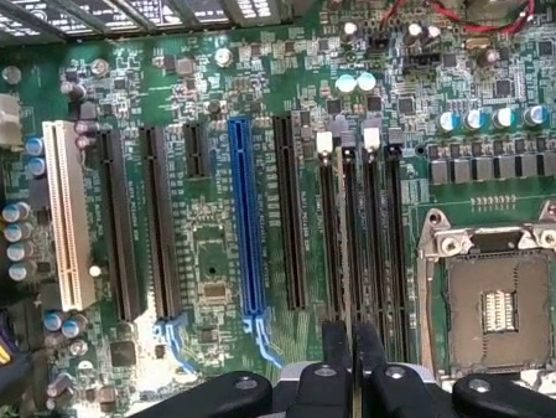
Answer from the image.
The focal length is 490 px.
(1) Tell me how far into the scene pixel x=540, y=316 sits, measured from the camera. A rough figure will do.
Solution: Approx. 23 centimetres
(2) Would you say the clip at x=325, y=142 sits under 40 centimetres away from the camera? Yes or no?
Solution: Yes
(3) If I'm looking through this camera, how far away is pixel x=541, y=279? A rough figure will do.
Solution: Approx. 23 centimetres
(4) depth from camera for pixel x=382, y=323
A rough figure will do.
Solution: Approx. 23 centimetres
(5) Roughly how far is the clip at x=325, y=142 from pixel x=185, y=271 in the actual scene? A rough figure will do.
Solution: Approx. 9 centimetres
